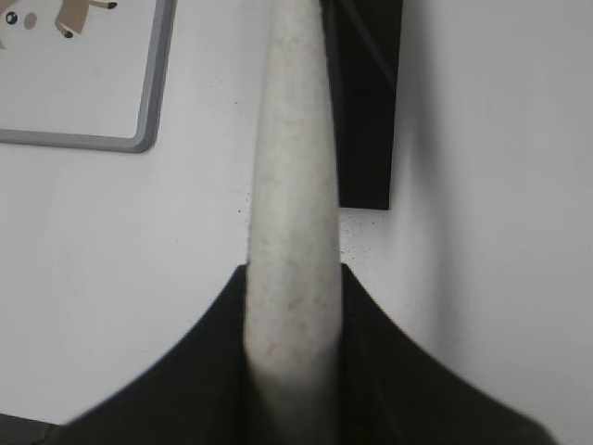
Depth estimate for the surface at x=570, y=376, please. Report lengths in cm. Tell me briefly. -> The camera sees the surface at x=570, y=376 at a depth of 25.9 cm.
Depth reading at the knife stand at pixel x=365, y=102 in cm? Tell me briefly. -> The knife stand at pixel x=365, y=102 has a depth from the camera of 29.0 cm.
Is the surface at x=193, y=116 in excess of 60 cm from the lens? -> No
Depth reading at the surface at x=466, y=267 in cm? Tell me briefly. -> The surface at x=466, y=267 lies at roughly 27.5 cm from the camera.
From where this photo was taken, how far away is the surface at x=77, y=368 in cm? Tell me briefly. -> In camera coordinates, the surface at x=77, y=368 has a depth of 31.1 cm.
how about the surface at x=501, y=37, is it farther than 40 cm from the camera -> No
What is the Euclidean distance between the knife stand at pixel x=365, y=102 and the surface at x=570, y=376 in cm? Tell me briefly. -> Between the knife stand at pixel x=365, y=102 and the surface at x=570, y=376, the distance is 19.9 cm.
i need the depth for the surface at x=498, y=26
Report lengths in cm. Tell me briefly. -> From the lens, the surface at x=498, y=26 is about 28.8 cm away.
